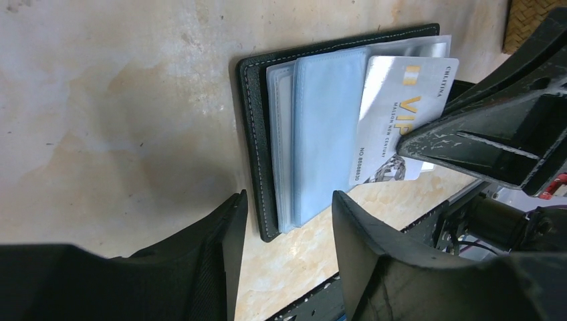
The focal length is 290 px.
What is the remaining forward travel for the fingers to reach the card holder at (251, 67)? Tell me briefly.
2.9 cm.
how far in front of the tool tip is the pale VIP card, along the approach
Tell me briefly.
Around 6.3 cm to go.
Gripper needs to go left or right to reach the pale VIP card? Tell me briefly.
Right for the pale VIP card.
Is the card holder at (251, 67) left or right of the robot hand? Tell me briefly.
Left, that's it.
